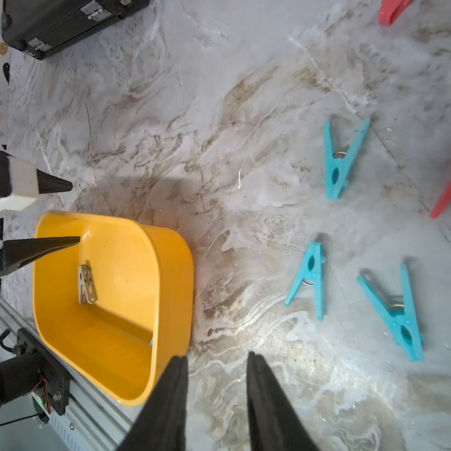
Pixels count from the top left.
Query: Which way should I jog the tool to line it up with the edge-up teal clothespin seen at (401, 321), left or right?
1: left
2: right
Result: 2
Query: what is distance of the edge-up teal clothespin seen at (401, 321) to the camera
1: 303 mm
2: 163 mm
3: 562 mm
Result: 2
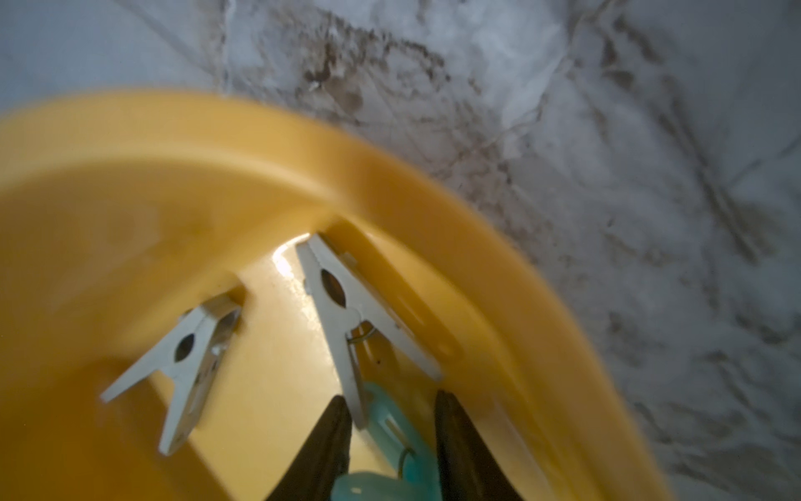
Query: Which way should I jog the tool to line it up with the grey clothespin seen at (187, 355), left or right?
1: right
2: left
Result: 2
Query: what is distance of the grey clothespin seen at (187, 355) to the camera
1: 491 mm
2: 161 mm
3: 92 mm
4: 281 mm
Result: 3
